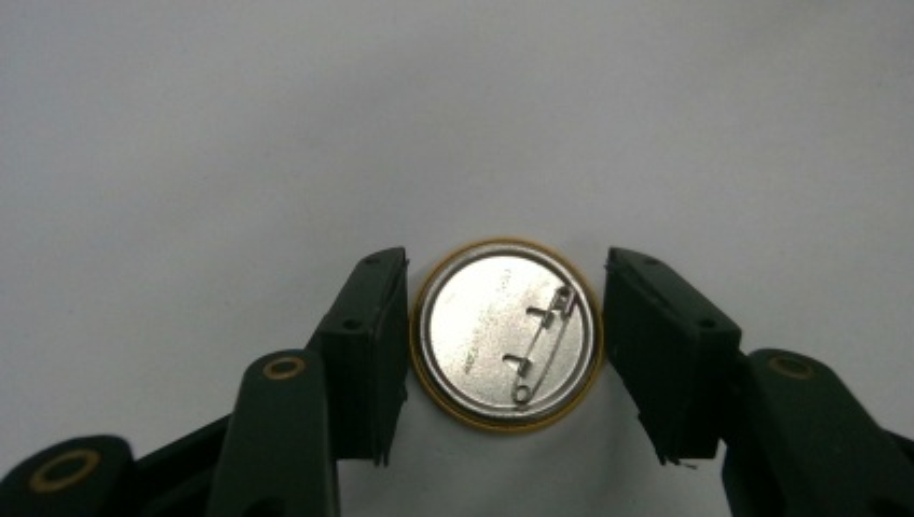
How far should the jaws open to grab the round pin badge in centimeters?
4 centimetres

